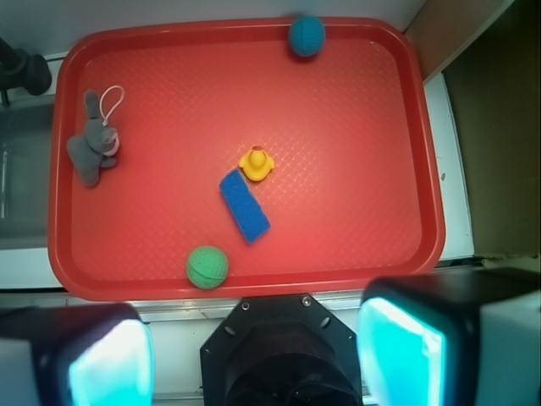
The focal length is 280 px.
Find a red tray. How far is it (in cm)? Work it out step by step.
Location: (428, 170)
Edge pixels: (51, 169), (433, 147)
Size in the image = √((433 − 51)² + (169 − 147)²) = 383 px
Real size ≈ 41.2 cm
Distance = focal length × real size ÷ size in the image = 280 × 41.2 ÷ 383 = 30.1 cm
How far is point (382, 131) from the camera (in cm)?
31.1
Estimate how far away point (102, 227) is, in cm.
29.3
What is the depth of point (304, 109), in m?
0.31
